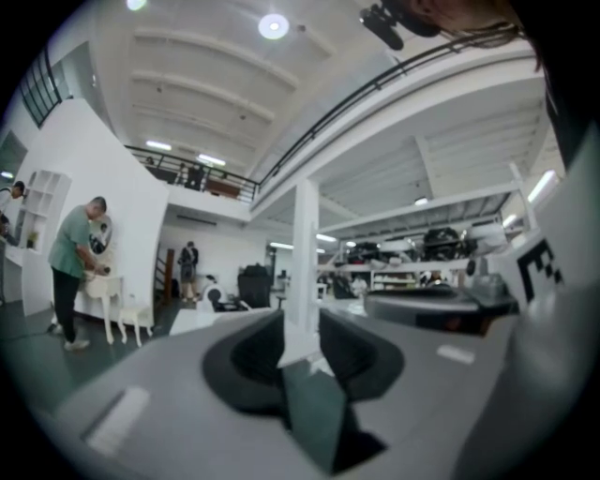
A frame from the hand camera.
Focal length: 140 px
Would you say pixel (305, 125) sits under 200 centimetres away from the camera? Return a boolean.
False

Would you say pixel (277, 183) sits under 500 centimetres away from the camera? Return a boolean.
True

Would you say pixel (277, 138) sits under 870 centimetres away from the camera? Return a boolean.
True

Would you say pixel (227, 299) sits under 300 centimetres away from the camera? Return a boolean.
True

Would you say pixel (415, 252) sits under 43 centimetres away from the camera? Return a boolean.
False

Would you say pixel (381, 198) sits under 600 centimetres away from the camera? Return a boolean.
True

